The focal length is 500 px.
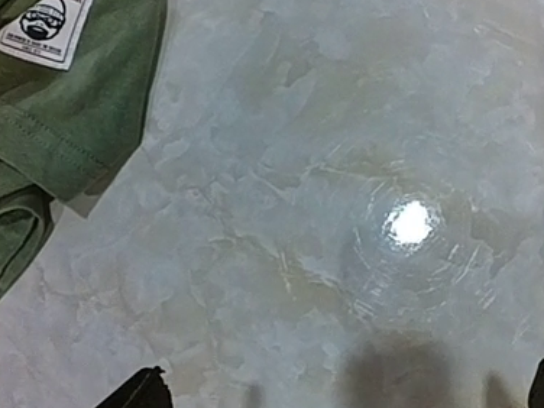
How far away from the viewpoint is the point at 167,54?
0.22 metres

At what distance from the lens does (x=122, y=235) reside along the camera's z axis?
0.673 feet

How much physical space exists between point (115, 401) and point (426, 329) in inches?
4.57

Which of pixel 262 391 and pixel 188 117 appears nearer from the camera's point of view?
pixel 262 391

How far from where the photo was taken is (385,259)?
175 millimetres

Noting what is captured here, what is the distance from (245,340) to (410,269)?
67mm

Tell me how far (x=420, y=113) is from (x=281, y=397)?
0.12 metres

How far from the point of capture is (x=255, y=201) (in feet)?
0.63

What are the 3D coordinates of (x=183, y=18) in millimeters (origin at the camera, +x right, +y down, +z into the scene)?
(-44, -87, 221)

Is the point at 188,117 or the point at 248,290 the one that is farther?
the point at 188,117

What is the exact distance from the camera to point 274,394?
0.17m

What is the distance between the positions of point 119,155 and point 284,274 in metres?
0.09

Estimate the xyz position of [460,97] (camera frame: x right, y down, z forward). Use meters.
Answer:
(0.073, -0.041, 0.179)

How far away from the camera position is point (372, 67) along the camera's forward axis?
0.626ft

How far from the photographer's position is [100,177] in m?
0.21

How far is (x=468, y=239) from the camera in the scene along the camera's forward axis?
0.17m

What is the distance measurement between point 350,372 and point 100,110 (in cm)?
14.4

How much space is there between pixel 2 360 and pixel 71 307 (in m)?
0.05

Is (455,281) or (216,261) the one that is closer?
(455,281)

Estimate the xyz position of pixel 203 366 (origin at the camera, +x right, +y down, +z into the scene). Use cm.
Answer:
(-2.8, 6.3, 18.4)

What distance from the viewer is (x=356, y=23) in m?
0.20
